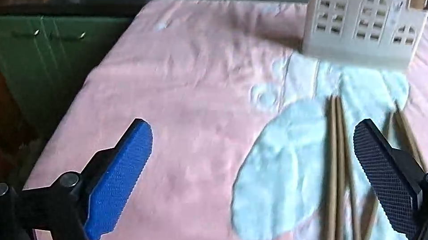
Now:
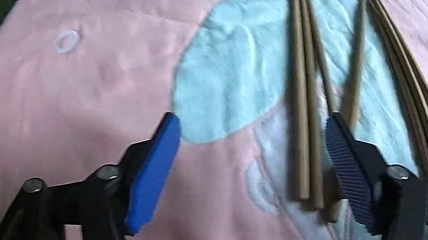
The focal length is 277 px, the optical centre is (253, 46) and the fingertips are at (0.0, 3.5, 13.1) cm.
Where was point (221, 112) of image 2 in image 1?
[269, 220]
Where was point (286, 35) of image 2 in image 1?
[324, 154]
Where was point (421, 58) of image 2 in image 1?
out of view
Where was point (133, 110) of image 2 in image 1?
[199, 215]
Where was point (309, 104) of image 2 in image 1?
[338, 213]
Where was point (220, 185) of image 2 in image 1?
out of view
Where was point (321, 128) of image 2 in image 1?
[345, 231]
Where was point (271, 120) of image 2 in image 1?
[307, 226]
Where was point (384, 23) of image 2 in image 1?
[406, 137]
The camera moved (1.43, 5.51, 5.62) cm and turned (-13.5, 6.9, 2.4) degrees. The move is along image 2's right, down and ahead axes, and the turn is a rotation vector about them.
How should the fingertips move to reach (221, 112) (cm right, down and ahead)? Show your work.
Match in image 1: (269, 220)
Lens distortion: too large to triangulate
Depth by eye ~ 18.2 cm
Right of the camera = (x - centre x) * depth / focal length = (221 - 253) * 18.2 / 277 = -2.1 cm
Down from the camera = (y - centre y) * depth / focal length = (112 - 46) * 18.2 / 277 = 4.3 cm
Offset = (right, down, depth) - fingertips = (-2.1, 4.3, 18.2) - (0.0, 3.5, 13.1) = (-2.1, 0.8, 5.1) cm
Between the fingers? no
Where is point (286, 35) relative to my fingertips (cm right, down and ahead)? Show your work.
Match in image 1: (324, 154)
Lens distortion: too large to triangulate
Depth by eye ~ 24.3 cm
Right of the camera = (x - centre x) * depth / focal length = (286 - 253) * 24.3 / 277 = 2.9 cm
Down from the camera = (y - centre y) * depth / focal length = (35 - 46) * 24.3 / 277 = -1.0 cm
Offset = (right, down, depth) - fingertips = (2.9, -1.0, 24.3) - (0.0, 3.5, 13.1) = (2.9, -4.5, 11.2) cm
Between the fingers? no
